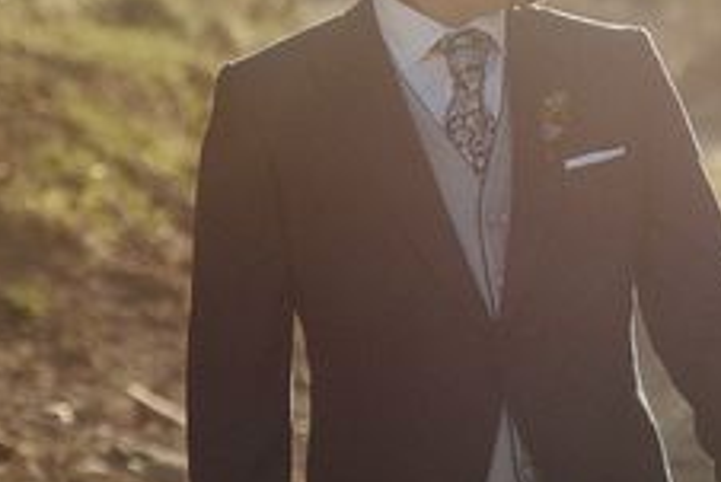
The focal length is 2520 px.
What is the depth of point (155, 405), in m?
14.180
